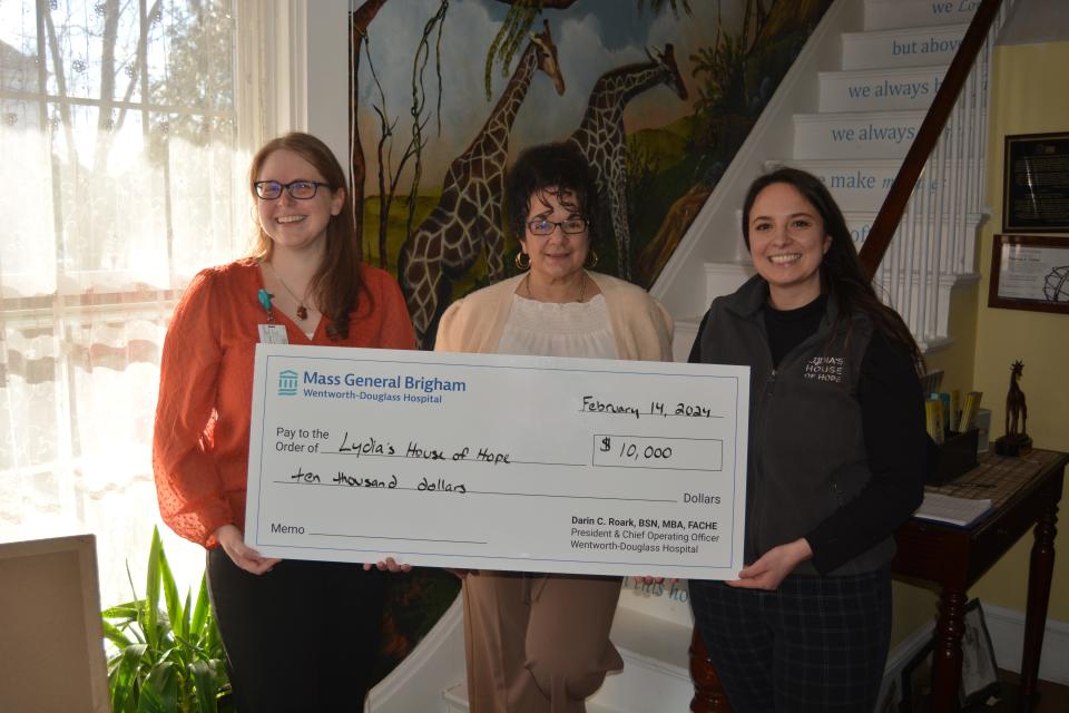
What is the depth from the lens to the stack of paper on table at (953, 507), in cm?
238.1
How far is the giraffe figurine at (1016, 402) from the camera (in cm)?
311.9
